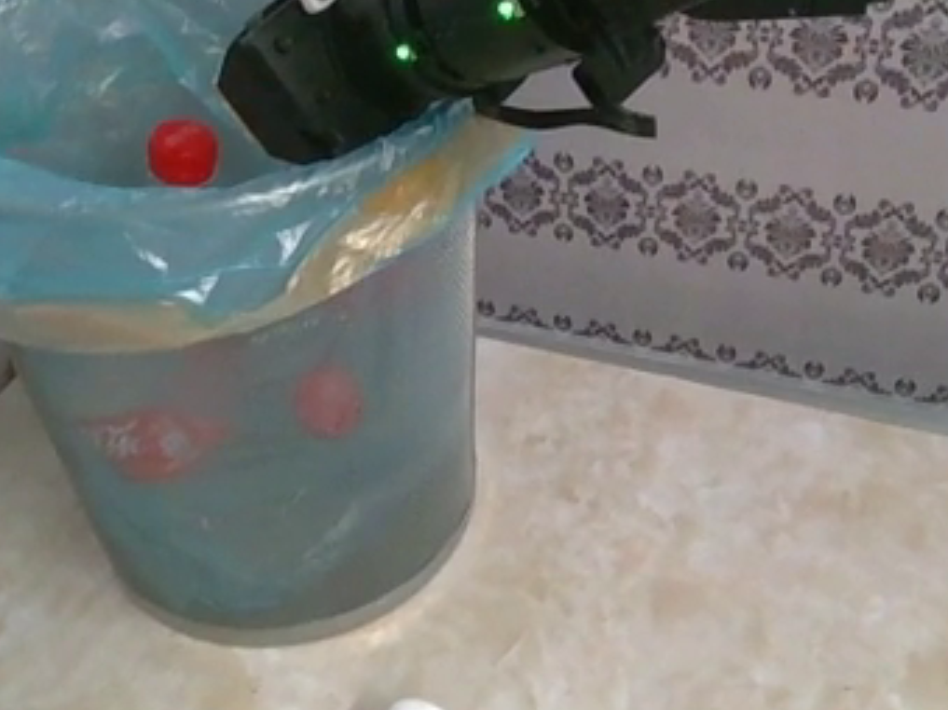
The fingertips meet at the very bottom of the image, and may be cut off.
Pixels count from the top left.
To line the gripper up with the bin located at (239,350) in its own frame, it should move 9.1 centimetres left and 12.6 centimetres down.
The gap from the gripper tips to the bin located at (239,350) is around 32.5 centimetres.
